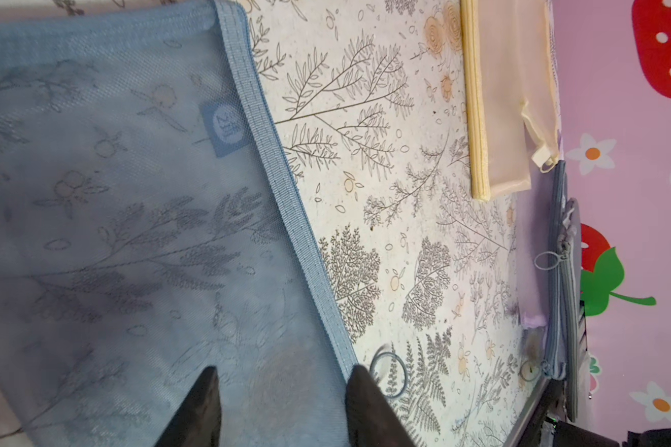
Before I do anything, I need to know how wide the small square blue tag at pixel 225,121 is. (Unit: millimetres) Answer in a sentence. To grasp the small square blue tag at pixel 225,121, the gripper must open about 17 mm.
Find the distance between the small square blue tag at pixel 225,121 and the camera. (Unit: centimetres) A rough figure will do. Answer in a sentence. The depth of the small square blue tag at pixel 225,121 is 14 cm.
